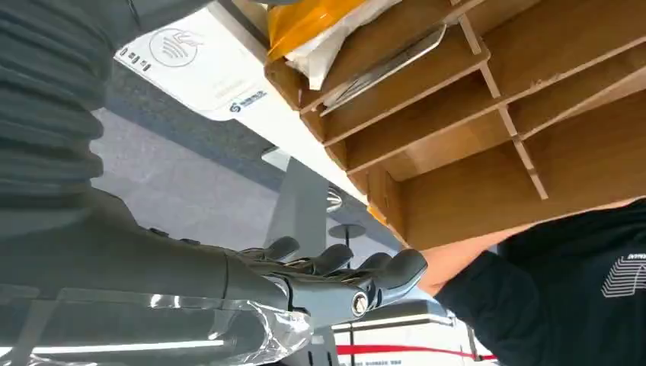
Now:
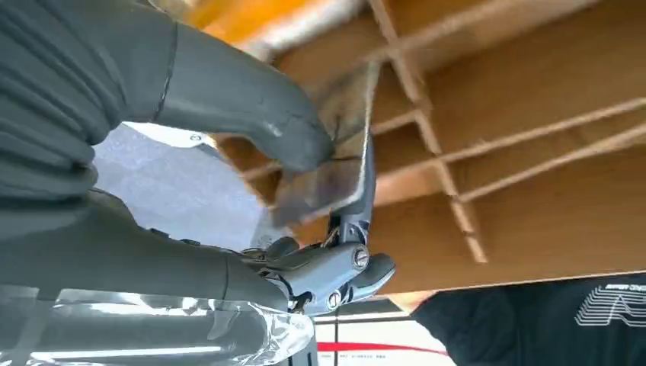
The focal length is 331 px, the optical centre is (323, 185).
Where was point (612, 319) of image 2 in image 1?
[637, 289]
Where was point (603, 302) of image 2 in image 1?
[627, 272]
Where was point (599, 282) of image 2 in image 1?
[621, 253]
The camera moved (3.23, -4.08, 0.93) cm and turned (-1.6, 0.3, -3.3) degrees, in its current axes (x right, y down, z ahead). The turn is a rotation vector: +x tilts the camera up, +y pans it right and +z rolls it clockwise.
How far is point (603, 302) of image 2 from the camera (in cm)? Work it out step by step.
In image 1: (627, 272)
Lens distortion: small
Without the rotation = (627, 272) rotated by (1.6, -0.3, 3.3) degrees = (616, 279)
Shift in y = 279 - 302 = -23 px
Pixels from centre = 279 - 185 = 94 px
Depth = (focal length * move down - pixels from centre * move ahead) / shift = (331 * (-4.08) - 94 * 0.93) / (-23) = (-1350.48 - 87.42) / (-23) = -1437.9 / (-23) = 62.5 cm
